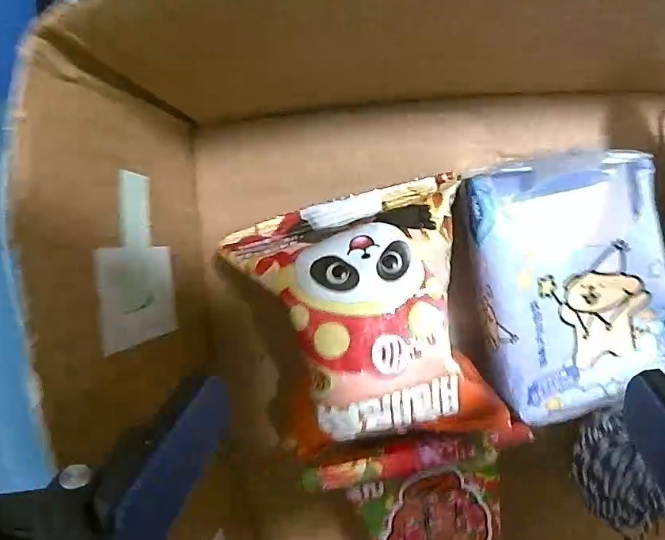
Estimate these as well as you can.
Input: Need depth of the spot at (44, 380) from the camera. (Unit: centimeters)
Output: 9.5 cm
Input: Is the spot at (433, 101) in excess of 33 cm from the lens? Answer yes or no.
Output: no
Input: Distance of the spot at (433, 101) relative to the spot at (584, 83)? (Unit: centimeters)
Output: 6.1 cm
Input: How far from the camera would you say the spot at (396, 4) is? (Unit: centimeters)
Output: 10.5 cm
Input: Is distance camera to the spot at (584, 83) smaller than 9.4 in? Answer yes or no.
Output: yes
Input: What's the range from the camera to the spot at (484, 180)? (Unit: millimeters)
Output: 147 mm
